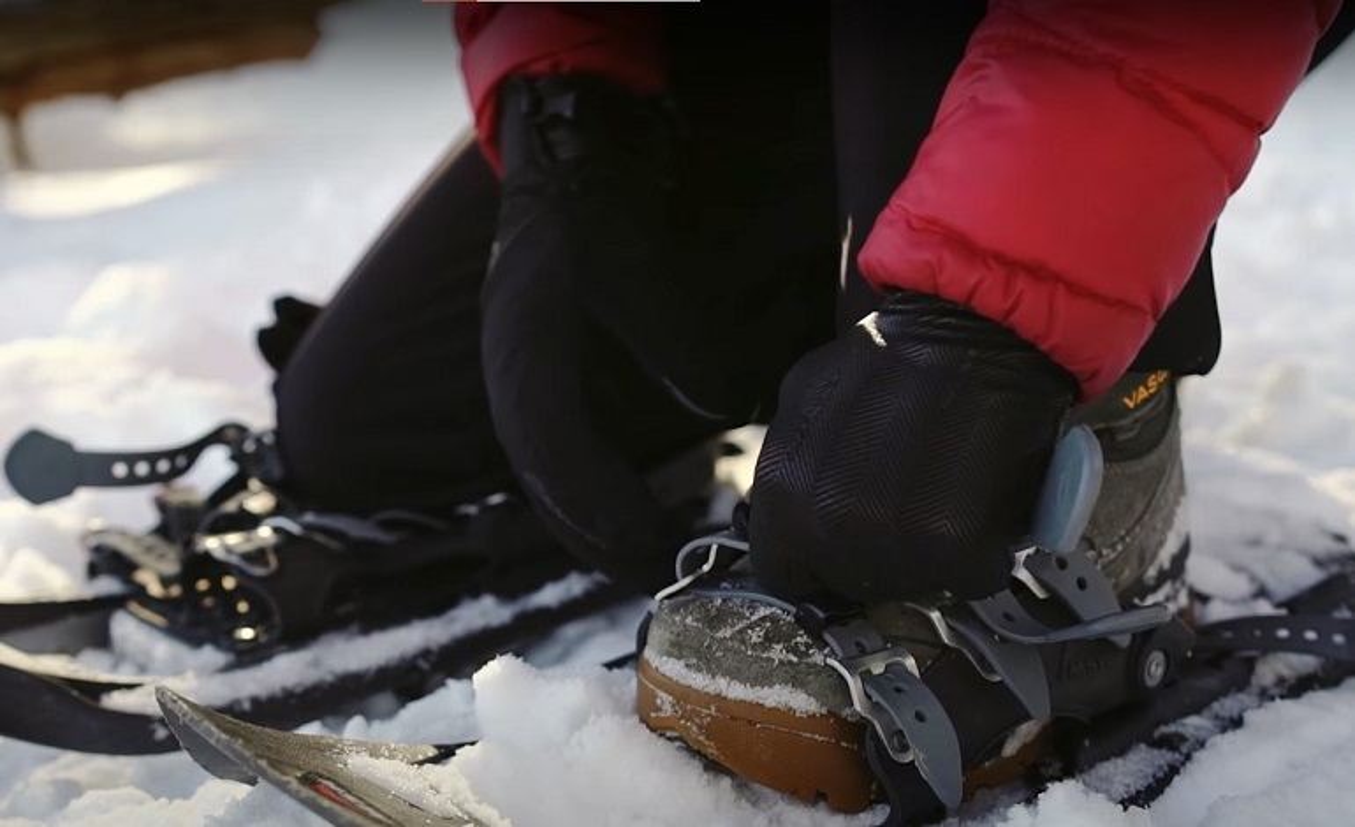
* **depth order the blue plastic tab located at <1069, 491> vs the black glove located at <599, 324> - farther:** the black glove
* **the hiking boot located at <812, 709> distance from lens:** 0.895 meters
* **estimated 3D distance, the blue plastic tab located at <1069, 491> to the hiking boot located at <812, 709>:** 0.147 meters
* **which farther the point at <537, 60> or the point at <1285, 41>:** the point at <537, 60>
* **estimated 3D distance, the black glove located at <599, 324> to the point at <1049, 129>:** 0.338 meters
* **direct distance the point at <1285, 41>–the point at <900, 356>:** 0.204 meters
